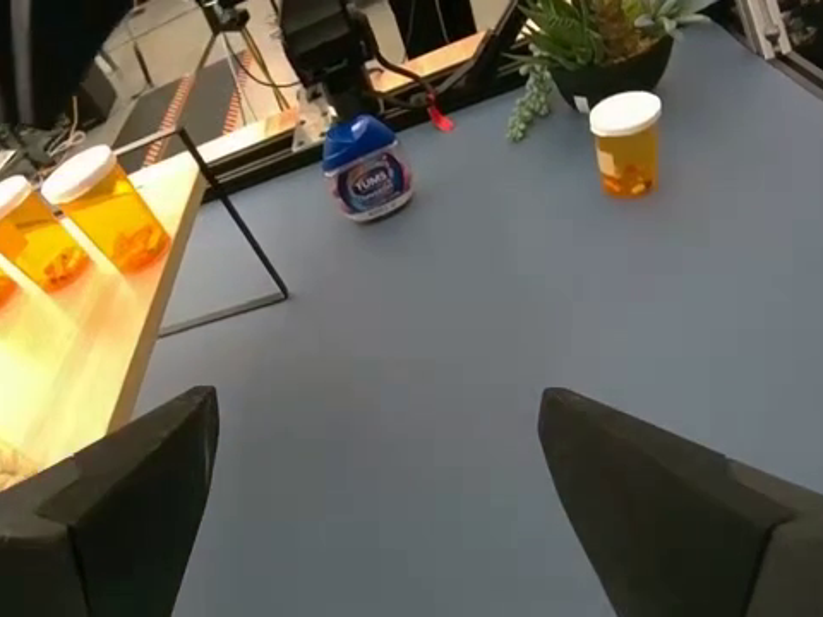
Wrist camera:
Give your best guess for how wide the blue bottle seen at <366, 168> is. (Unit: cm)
It measures about 6.6 cm.

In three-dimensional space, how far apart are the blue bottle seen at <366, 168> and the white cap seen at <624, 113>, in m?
Straight line: 0.205 m.

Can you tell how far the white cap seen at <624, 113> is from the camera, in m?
Roughly 0.390 m.

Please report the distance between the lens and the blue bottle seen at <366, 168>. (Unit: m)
0.493 m or so.

